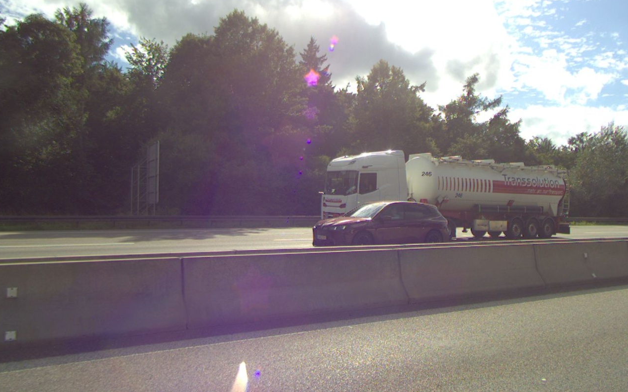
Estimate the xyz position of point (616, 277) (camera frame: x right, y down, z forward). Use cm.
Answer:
(646, 167, 1071)

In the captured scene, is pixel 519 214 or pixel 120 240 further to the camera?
pixel 519 214

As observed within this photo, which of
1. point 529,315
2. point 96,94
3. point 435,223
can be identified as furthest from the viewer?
point 96,94

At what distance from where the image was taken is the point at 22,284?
4916mm

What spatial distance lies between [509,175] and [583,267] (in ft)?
50.8

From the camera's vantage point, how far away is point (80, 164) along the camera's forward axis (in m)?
39.7

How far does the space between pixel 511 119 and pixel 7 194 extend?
205ft

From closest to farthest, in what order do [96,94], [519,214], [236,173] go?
[519,214]
[236,173]
[96,94]

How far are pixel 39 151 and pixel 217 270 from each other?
1548 inches

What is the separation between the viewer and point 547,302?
761 cm

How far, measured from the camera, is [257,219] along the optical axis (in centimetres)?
3318

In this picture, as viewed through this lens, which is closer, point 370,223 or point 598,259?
point 598,259

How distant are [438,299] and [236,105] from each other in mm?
35783

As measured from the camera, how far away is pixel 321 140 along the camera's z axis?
54.3 m

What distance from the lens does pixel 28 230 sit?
860 inches

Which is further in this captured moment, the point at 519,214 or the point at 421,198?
the point at 519,214

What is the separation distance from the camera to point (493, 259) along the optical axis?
903 centimetres

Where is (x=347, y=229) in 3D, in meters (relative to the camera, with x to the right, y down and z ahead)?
(1.00, 0.98, 14.92)

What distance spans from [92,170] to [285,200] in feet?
59.1

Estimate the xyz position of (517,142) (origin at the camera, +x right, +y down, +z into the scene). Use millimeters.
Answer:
(29648, -7472, 72672)

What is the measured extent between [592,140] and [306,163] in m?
40.5

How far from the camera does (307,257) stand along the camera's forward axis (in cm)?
686

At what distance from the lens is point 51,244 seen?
1575 cm
